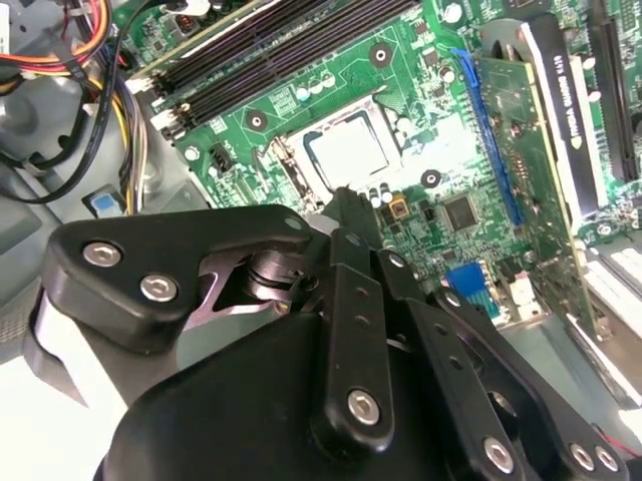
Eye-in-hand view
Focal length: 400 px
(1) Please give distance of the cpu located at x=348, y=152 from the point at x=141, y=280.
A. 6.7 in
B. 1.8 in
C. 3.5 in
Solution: A.
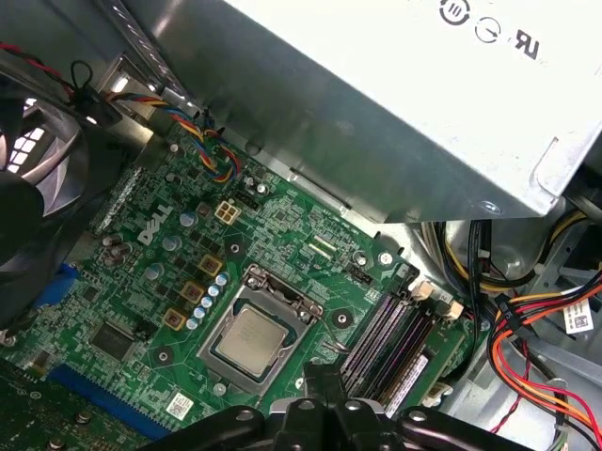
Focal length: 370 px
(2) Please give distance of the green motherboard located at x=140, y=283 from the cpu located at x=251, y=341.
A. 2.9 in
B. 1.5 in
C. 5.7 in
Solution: A.
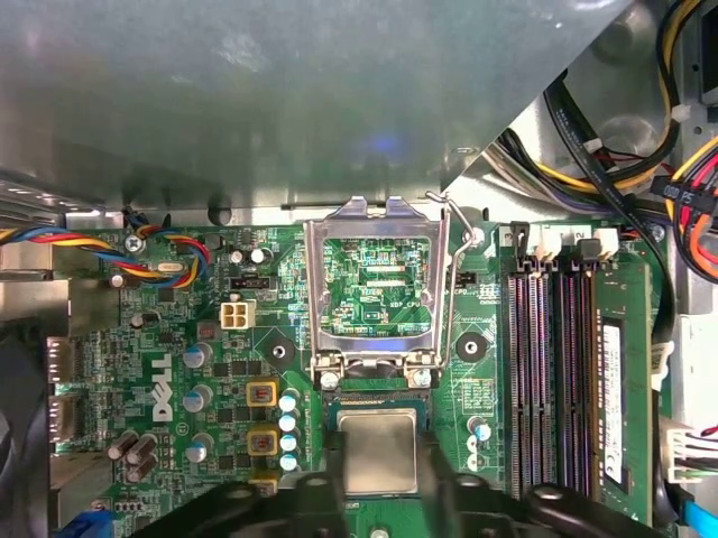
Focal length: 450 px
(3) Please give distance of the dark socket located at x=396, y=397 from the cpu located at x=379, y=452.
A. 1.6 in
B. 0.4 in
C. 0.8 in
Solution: C.
